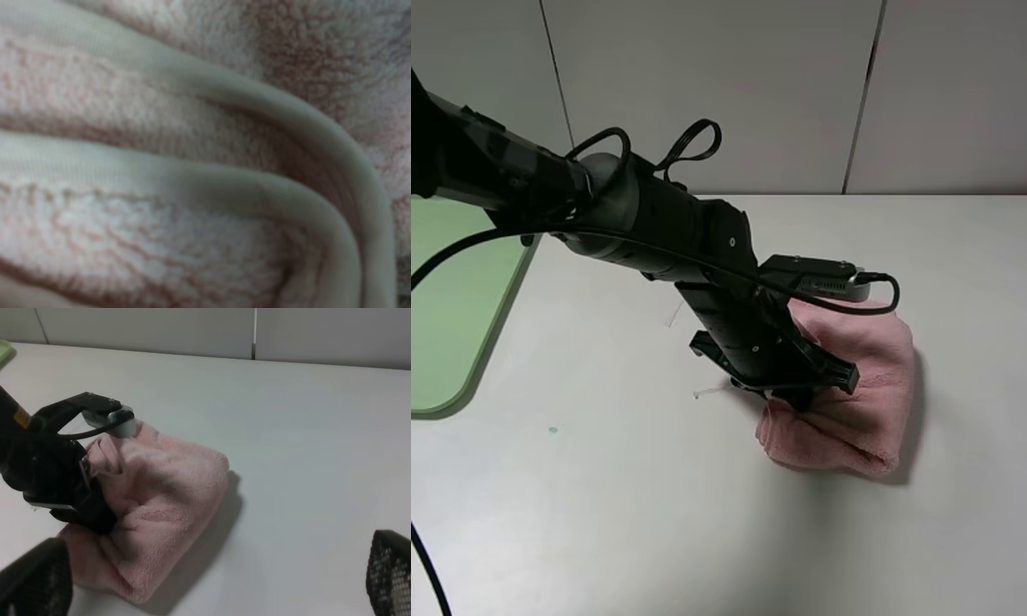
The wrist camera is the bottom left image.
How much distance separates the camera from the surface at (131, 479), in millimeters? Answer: 442 mm
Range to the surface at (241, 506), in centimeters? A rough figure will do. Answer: 46 cm
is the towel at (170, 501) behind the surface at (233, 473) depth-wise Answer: no
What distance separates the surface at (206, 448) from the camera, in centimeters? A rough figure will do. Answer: 48 cm
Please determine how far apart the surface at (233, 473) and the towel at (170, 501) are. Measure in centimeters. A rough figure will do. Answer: 12 cm
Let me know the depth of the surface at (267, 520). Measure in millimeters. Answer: 448 mm
